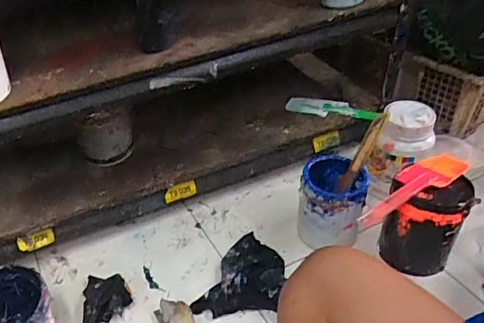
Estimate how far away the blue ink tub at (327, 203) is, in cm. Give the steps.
Endpoints: (333, 154), (333, 245)
Actual size ≈ 15.4 cm
Size in pixels = 245 − 154 = 91 px
Focal length ≈ 460 px
Distance = focal length × actual size ÷ size in pixels = 460 × 15.4 ÷ 91 = 77.8 cm
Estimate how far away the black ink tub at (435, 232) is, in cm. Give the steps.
Endpoints: (463, 175), (409, 275)
Actual size ≈ 17.7 cm
Size in pixels = √((463 − 409)² + (275 − 175)²) = 114 px
Distance = focal length × actual size ÷ size in pixels = 460 × 17.7 ÷ 114 = 71.4 cm
